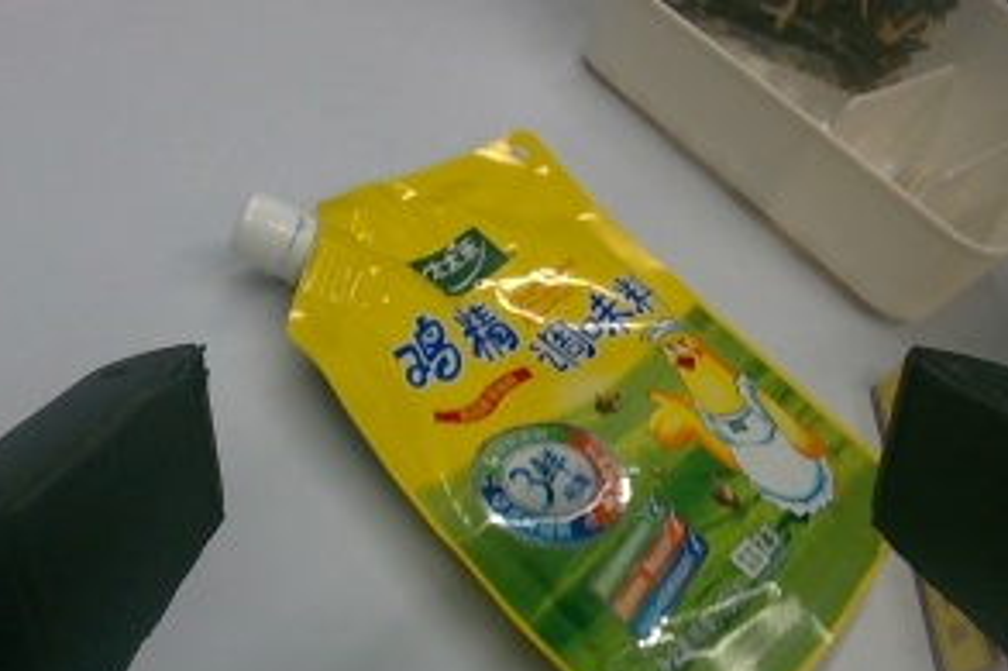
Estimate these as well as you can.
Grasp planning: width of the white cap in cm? 2.0 cm.
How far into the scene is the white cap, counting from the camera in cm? 20.9 cm.
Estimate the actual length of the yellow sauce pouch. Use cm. 19.8 cm.
